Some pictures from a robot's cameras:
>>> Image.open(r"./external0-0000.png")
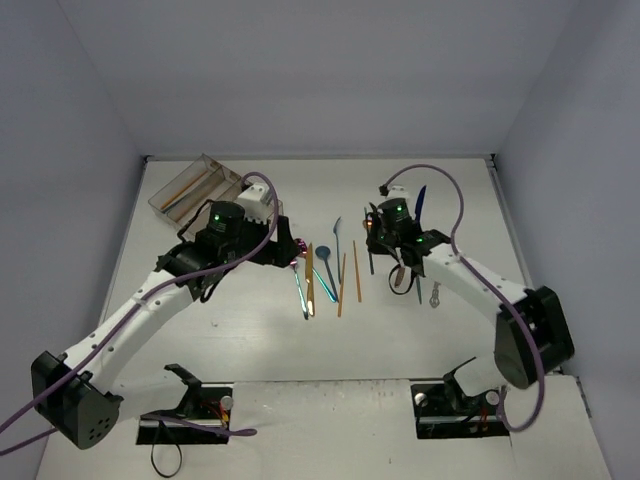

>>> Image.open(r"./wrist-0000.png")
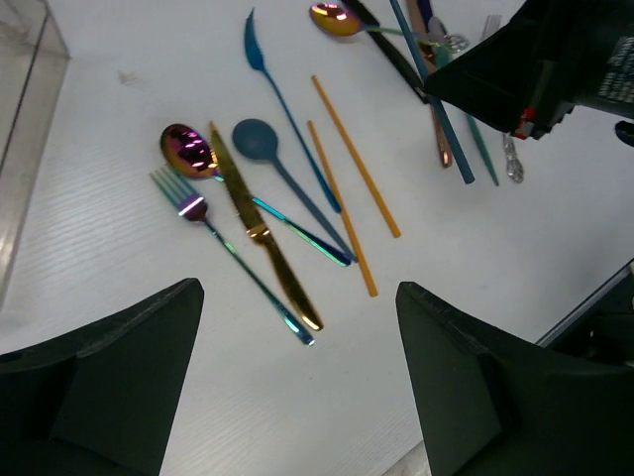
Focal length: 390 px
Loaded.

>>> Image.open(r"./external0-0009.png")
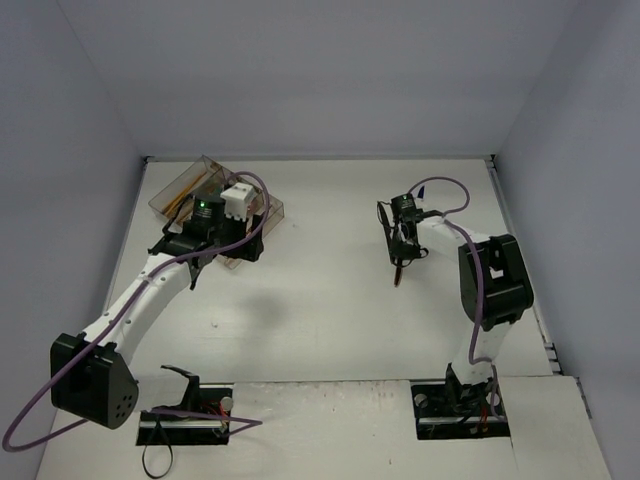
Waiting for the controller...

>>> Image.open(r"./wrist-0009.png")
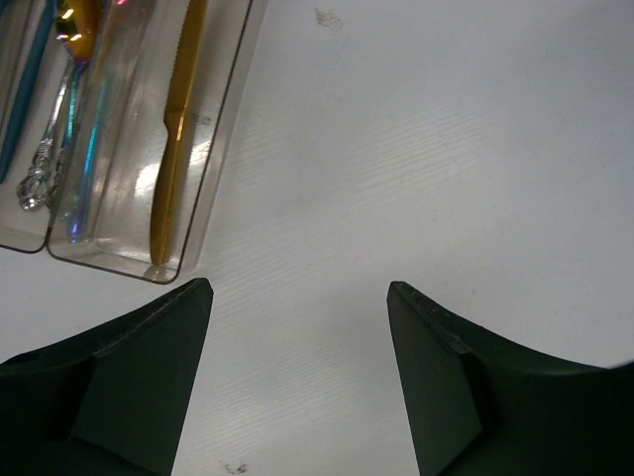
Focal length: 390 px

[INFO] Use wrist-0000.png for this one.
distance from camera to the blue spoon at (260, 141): 35.8 centimeters
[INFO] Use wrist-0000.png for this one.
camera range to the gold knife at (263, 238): 35.5 centimeters
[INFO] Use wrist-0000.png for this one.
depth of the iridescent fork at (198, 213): 32.8 centimeters
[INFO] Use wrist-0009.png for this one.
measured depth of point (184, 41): 26.9 centimeters
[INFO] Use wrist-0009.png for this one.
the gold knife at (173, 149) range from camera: 27.3 centimeters
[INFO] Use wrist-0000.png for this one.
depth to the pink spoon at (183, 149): 32.1 centimeters
